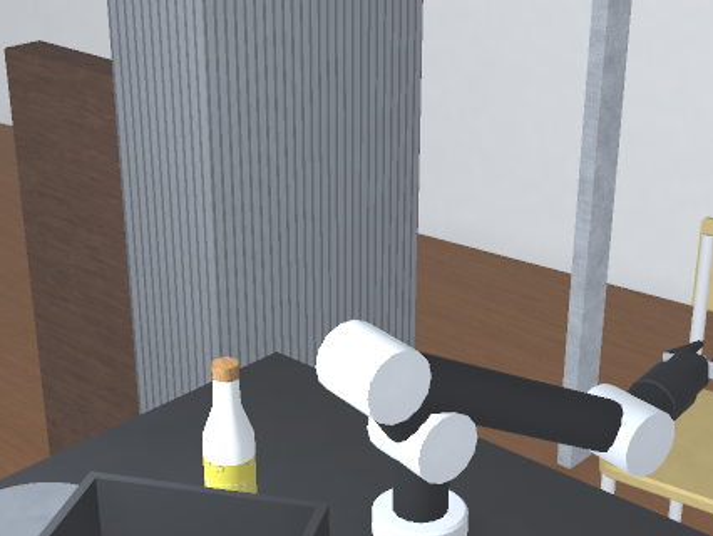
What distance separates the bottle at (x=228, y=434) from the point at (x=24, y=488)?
1.0 ft
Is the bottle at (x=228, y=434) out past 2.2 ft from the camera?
yes
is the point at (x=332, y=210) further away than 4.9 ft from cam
yes
